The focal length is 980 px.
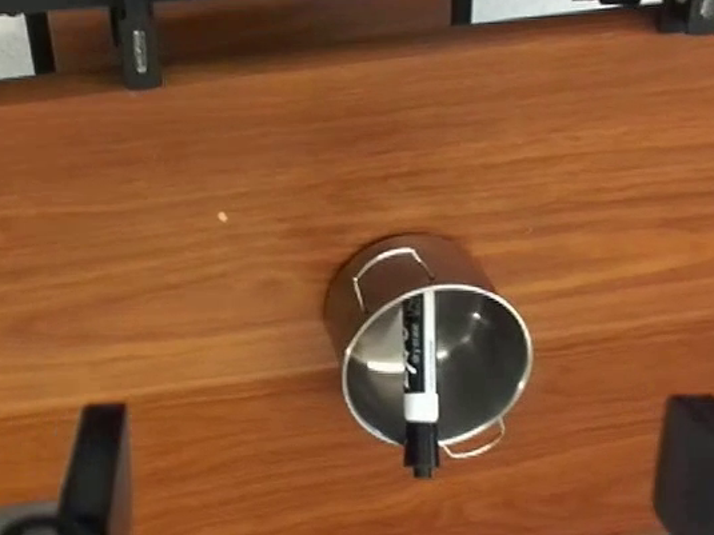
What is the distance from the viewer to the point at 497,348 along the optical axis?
55.1 centimetres

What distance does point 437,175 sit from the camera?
0.538 meters

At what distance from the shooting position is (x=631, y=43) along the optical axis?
0.528m

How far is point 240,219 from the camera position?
0.526 meters

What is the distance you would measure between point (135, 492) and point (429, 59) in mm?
314

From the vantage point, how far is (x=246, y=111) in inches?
19.67

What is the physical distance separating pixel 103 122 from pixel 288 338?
16.5 cm

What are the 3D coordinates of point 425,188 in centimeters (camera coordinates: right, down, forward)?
(3.5, -4.2, 54.0)

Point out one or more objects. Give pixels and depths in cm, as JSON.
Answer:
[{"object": "pot", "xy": [479, 354], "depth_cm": 56.4}]

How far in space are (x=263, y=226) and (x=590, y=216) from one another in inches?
7.23

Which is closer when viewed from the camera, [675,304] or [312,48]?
[312,48]

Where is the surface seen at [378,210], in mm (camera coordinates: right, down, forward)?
(11, -31, 540)

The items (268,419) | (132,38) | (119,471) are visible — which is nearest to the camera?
(119,471)

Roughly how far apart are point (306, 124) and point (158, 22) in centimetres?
9.5

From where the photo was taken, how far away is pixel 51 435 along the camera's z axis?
1.853ft

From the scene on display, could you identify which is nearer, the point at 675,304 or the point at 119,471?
the point at 119,471

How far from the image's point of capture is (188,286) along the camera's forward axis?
1.765 ft

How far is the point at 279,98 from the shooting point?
19.70 inches
